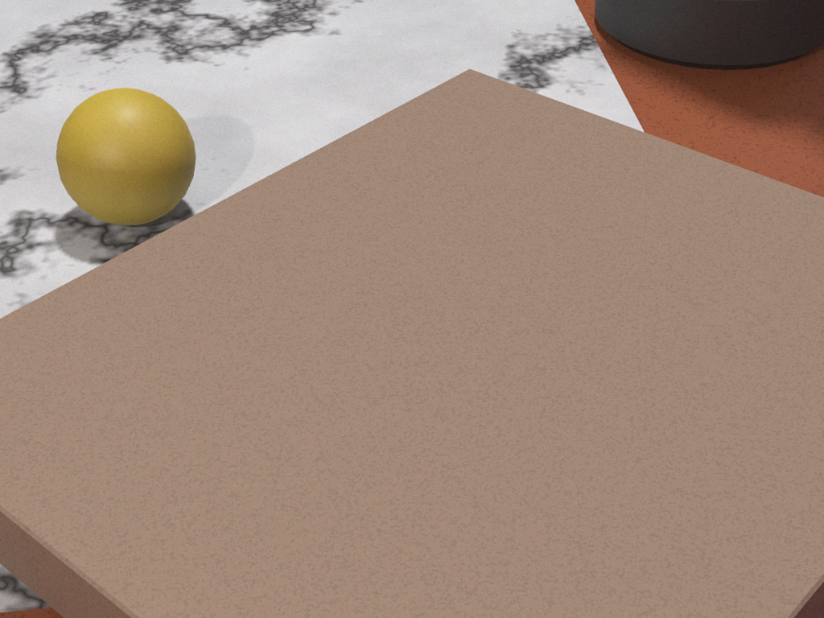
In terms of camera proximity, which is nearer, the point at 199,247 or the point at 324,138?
the point at 199,247

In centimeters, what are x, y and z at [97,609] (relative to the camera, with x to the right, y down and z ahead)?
(-6.8, 6.5, 27.9)

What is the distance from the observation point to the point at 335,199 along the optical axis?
39.8 cm

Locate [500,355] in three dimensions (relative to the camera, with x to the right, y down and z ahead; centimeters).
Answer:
(2.3, 1.2, 33.5)

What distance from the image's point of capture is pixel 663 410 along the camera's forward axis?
1.036 feet

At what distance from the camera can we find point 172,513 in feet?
0.95

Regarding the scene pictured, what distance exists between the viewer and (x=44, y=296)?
359 mm

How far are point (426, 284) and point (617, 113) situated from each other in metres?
0.17

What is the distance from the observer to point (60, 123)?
494mm

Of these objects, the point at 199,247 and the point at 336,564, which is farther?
the point at 199,247

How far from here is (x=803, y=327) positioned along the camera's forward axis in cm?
34.2

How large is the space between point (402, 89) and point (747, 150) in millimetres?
135

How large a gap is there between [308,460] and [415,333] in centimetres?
5.5

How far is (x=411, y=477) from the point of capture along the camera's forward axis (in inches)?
11.75

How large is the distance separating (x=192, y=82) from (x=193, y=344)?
8.18 inches

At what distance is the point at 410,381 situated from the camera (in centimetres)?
32.7

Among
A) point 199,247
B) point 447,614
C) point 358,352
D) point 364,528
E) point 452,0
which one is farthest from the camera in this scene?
point 452,0

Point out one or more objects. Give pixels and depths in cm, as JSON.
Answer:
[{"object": "ball", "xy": [125, 156], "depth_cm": 40.4}]
